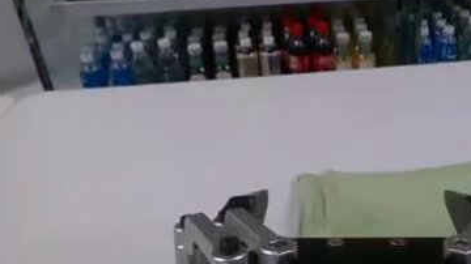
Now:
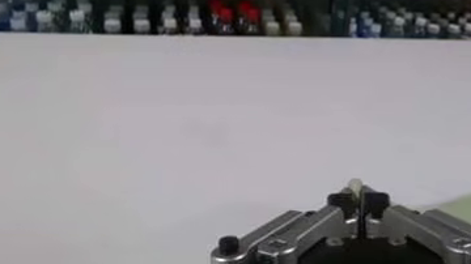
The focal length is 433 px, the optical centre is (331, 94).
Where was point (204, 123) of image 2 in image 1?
[257, 175]
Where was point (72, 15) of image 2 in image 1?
[160, 42]
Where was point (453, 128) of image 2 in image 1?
out of view
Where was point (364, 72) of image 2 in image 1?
[420, 105]
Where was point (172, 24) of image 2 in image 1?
[247, 43]
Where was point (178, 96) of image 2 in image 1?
[236, 145]
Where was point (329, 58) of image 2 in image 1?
[384, 90]
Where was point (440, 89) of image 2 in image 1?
out of view
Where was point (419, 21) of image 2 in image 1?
out of view
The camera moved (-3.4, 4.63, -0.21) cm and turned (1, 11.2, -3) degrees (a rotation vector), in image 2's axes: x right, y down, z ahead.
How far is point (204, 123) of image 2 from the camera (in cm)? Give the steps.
Match in image 1: (257, 175)
Lens distortion: small
Without the rotation = (257, 175) rotated by (-1, -11.2, 3) degrees = (161, 181)
Parallax in y = 181 − 123 = 58 px
Pixels from centre = 181 − 94 = 87 px
Depth = (focal length × move down − pixels from centre × move ahead) ÷ parallax = (433 × 4.63 − 87 × (-0.21)) ÷ 58 = (2004.79 − (-18.27)) ÷ 58 = 2023.06 ÷ 58 = 34.9 cm
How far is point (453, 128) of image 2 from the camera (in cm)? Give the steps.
Match in image 1: out of view, so can't triangulate
Depth by eye ≈ 39.7 cm
